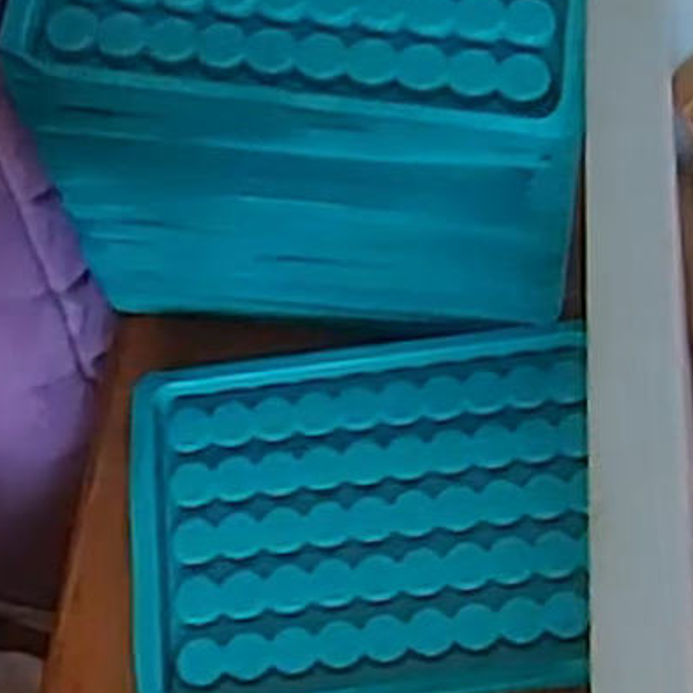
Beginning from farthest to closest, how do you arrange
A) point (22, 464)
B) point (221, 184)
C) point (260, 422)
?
point (22, 464)
point (260, 422)
point (221, 184)

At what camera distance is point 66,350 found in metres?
0.406

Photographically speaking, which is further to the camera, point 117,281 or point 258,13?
point 117,281

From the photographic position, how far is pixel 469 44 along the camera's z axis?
1.028 ft

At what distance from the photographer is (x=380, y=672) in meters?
0.352

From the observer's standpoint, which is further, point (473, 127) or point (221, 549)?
point (221, 549)

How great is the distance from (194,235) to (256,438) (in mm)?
57

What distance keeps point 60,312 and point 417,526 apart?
0.117 m

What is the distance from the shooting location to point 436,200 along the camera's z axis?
33.4cm

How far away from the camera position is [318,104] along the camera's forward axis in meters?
0.309

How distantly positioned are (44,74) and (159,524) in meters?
0.125

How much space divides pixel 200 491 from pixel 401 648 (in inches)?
2.65

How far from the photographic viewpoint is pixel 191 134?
1.062ft

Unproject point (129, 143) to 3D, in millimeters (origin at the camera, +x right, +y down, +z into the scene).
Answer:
(-51, -48, 331)

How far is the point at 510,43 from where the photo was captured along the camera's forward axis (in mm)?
312

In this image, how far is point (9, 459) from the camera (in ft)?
1.382

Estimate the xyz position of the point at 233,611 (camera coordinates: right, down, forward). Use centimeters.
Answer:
(-2.9, 6.7, 36.2)

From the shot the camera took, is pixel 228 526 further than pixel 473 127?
Yes

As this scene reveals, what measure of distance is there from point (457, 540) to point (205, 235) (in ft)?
0.337

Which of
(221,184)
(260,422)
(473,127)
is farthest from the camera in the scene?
(260,422)

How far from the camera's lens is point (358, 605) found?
36.0 centimetres

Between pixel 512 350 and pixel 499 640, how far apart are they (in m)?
0.080

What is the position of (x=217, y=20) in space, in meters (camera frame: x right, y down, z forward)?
(-0.030, -0.075, 0.321)
